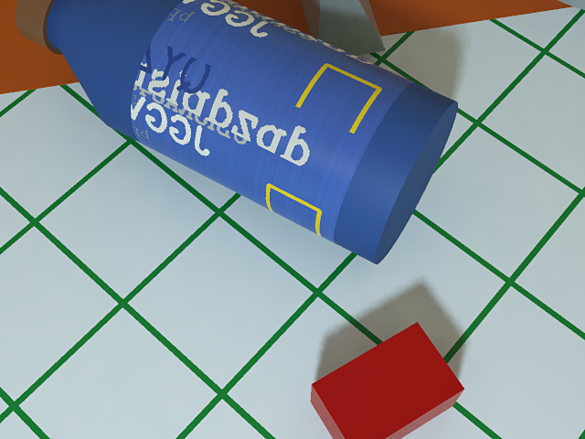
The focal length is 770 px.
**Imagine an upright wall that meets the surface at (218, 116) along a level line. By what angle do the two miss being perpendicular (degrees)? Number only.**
46

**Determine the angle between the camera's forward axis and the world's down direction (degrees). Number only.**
28

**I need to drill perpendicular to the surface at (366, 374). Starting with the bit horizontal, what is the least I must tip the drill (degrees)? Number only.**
90

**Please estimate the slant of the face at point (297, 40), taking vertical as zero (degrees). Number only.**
62

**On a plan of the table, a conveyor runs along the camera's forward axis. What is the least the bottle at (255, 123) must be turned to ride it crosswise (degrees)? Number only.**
30

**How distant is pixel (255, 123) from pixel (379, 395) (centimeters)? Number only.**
9

